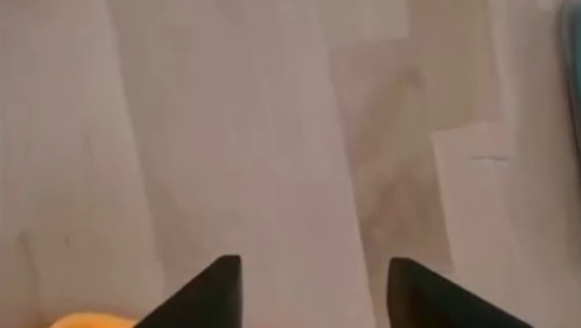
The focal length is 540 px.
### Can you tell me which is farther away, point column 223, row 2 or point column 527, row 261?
Point column 527, row 261 is the farther one.

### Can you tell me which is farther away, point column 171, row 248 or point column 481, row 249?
Point column 481, row 249 is the farther one.

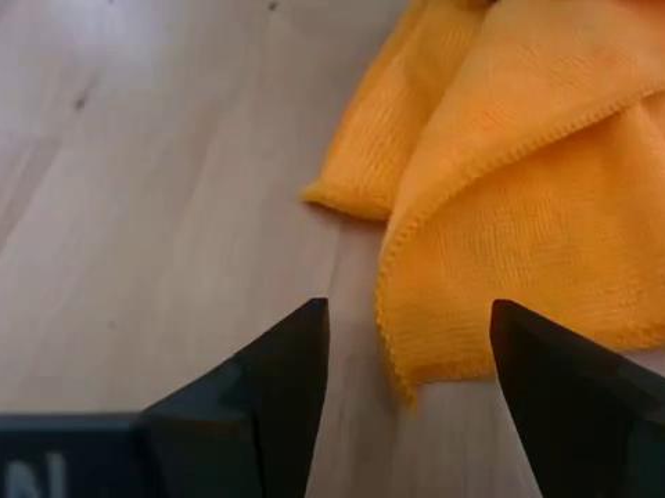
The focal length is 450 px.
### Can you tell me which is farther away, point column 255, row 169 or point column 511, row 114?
Point column 255, row 169 is the farther one.

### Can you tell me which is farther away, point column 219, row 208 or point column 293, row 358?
Point column 219, row 208 is the farther one.

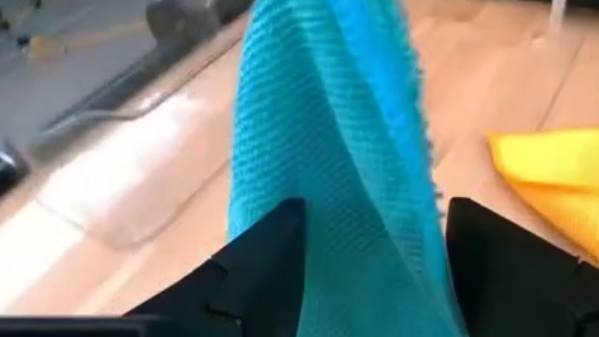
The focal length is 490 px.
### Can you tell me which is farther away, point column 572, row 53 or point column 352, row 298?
Point column 572, row 53 is the farther one.

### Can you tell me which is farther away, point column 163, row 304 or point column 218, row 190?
Point column 218, row 190 is the farther one.

